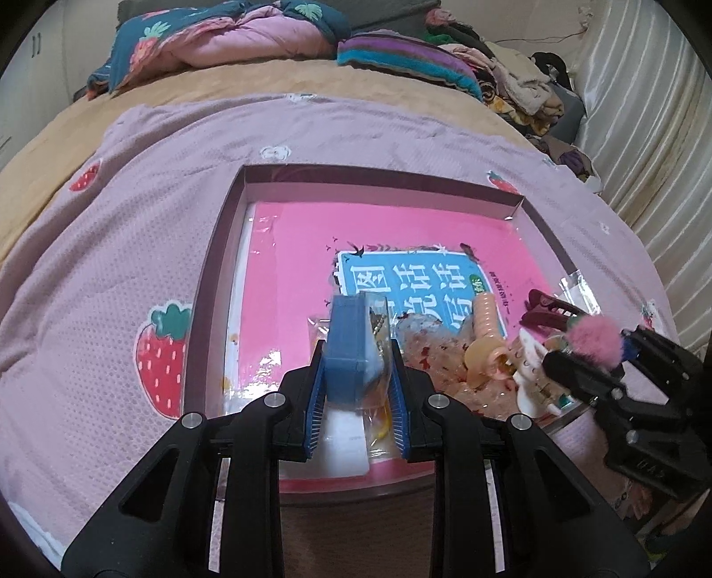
How much farther away does pixel (426, 271) sit than pixel (270, 413)?
13.3 cm
Now determine: pixel (393, 213) or pixel (546, 147), which is farther from the camera?
pixel (546, 147)
At what distance from the camera does pixel (541, 127) appear?
123.8 cm
Q: distance between pixel (393, 213) and pixel (546, 147)?
156.6 cm
please estimate depth for pixel (419, 505)
10.9 cm
